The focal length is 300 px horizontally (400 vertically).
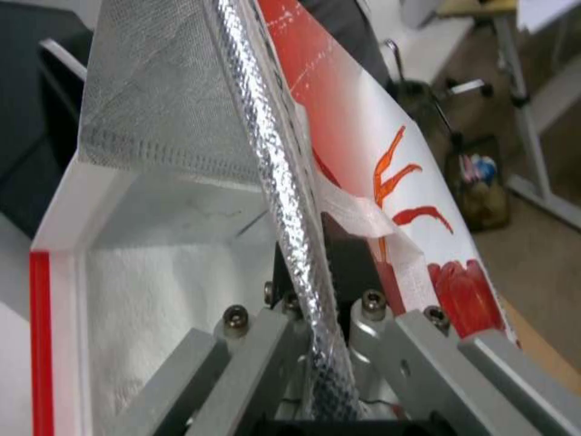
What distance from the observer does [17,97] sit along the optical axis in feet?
2.306

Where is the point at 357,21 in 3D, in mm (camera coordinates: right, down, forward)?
(202, -448, 865)

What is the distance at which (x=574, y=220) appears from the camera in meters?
1.066

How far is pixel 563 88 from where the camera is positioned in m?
1.051

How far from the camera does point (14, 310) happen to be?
701 millimetres

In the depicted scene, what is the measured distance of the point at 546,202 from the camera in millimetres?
1138

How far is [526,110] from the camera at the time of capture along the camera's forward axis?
3.286 feet

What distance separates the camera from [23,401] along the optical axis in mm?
757

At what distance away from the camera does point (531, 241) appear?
1153mm

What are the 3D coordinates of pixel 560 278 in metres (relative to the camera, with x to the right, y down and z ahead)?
(0.975, 0.154, 1.035)

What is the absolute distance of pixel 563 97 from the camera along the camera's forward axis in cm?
104.4

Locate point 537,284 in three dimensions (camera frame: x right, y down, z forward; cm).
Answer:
(92.0, 17.4, 106.8)
